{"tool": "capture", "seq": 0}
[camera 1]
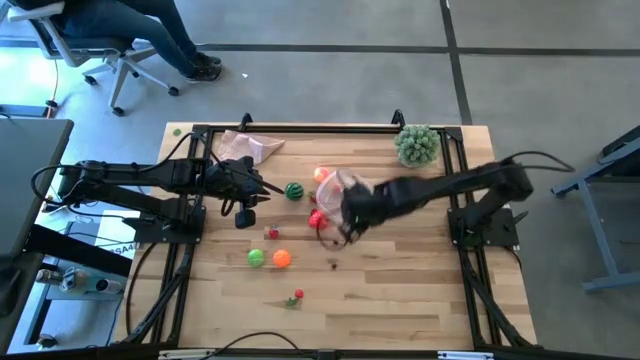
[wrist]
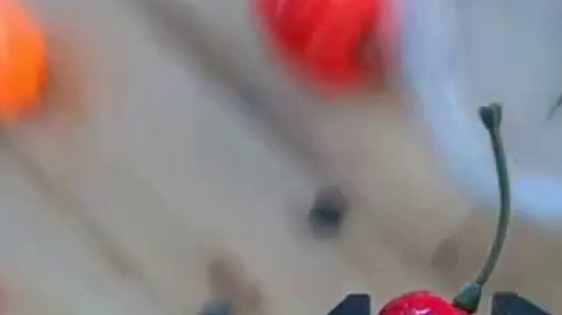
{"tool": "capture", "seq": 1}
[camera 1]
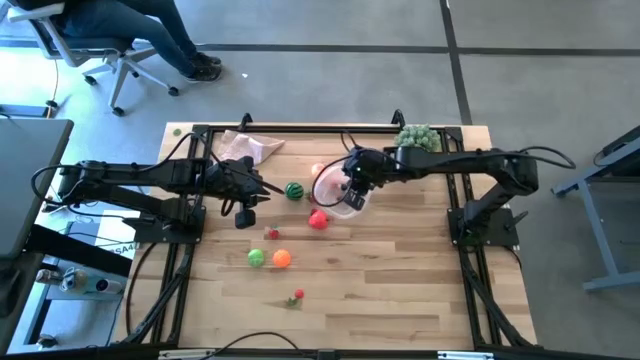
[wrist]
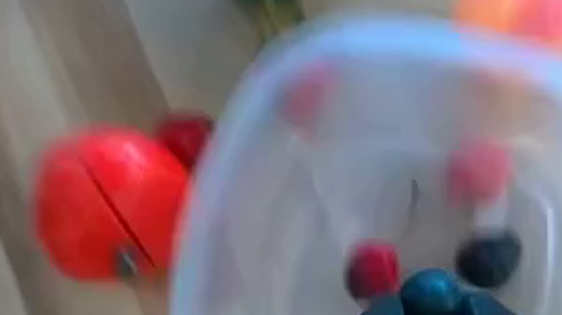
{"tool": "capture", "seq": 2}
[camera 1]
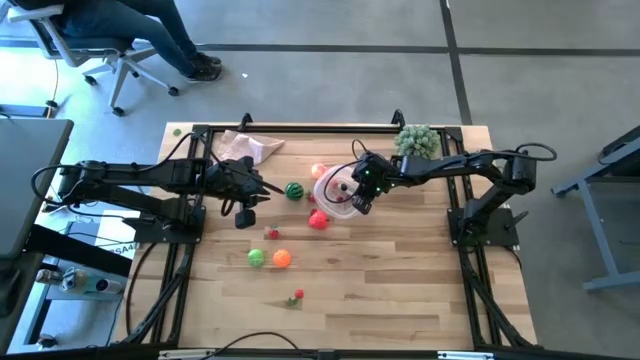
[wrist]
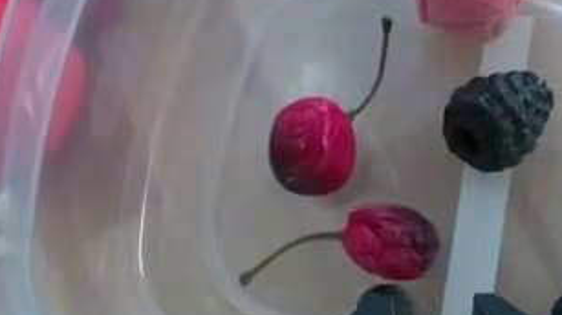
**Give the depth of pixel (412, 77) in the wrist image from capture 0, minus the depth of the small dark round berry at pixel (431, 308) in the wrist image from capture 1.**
16.2 centimeters

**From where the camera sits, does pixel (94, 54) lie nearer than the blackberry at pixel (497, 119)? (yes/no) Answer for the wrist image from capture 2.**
no

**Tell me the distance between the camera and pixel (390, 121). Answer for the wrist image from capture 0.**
approximately 26.6 centimeters

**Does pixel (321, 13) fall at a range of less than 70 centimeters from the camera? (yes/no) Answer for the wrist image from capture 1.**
yes

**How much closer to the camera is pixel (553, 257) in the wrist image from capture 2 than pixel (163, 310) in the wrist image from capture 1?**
11.0 centimeters

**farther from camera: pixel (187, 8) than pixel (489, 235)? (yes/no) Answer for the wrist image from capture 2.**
yes

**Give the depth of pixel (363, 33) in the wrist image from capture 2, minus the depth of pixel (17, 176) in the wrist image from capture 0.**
-14.0 centimeters

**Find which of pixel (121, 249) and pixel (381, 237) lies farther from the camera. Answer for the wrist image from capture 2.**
pixel (121, 249)

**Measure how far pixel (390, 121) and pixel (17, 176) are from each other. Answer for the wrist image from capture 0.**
approximately 18.6 centimeters

